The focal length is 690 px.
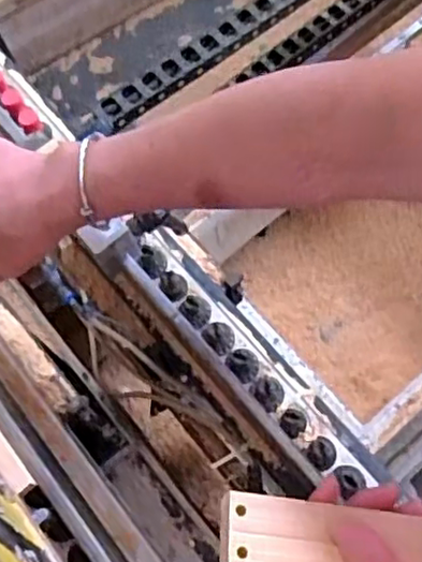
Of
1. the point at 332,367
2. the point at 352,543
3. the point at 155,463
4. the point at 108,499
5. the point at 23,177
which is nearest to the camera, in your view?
the point at 352,543

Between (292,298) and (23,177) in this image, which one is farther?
(292,298)

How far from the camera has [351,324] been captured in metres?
1.382

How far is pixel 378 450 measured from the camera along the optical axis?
1.059 meters

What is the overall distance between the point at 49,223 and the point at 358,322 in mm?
1037

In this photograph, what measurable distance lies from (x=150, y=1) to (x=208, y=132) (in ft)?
4.611

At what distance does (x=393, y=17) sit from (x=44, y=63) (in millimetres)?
836

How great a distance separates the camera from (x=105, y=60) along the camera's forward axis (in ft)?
5.305

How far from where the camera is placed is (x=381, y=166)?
342 millimetres

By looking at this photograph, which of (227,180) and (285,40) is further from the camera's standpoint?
(285,40)

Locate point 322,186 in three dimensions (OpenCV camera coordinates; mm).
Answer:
(59, -50, 360)

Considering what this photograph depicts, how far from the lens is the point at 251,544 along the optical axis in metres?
0.352

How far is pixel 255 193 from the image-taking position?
375mm

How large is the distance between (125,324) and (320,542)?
34.0cm

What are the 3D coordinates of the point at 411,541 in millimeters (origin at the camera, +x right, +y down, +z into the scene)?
(110, 142, 377)

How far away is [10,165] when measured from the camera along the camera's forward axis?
44.5 centimetres

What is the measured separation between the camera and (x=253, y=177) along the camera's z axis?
1.191 ft

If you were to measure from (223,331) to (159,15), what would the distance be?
4.201 feet

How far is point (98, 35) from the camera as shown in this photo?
1.664m

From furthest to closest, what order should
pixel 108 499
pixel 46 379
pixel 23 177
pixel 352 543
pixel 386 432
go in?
pixel 386 432 > pixel 46 379 > pixel 108 499 > pixel 23 177 > pixel 352 543

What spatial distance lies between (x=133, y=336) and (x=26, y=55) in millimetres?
1171

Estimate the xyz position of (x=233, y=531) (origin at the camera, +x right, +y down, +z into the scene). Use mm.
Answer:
(12, 127, 354)

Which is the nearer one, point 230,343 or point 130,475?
point 230,343
